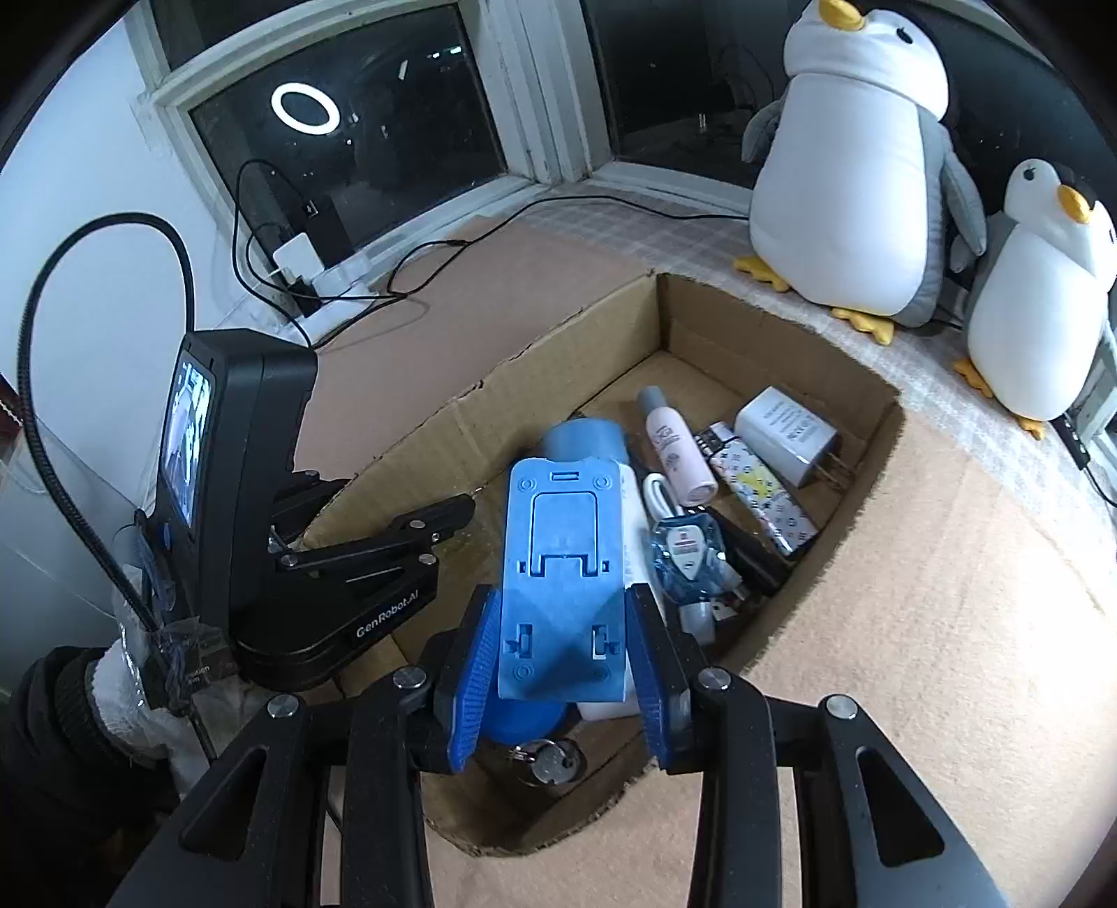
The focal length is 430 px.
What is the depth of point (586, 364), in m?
0.244
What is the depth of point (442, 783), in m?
0.137
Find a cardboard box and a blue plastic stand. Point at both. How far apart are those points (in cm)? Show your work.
Cardboard box: pixel (681, 335), depth ≈ 25.9 cm
Blue plastic stand: pixel (564, 550), depth ≈ 12.5 cm
Difference in the image plane ≈ 13.8 cm
Depth difference = 25.9 − 12.5 = 13.4 cm
Total distance = √(difference in the image plane² + depth difference²) = √(13.8² + 13.4²) = 19.2 cm
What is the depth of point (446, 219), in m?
0.480
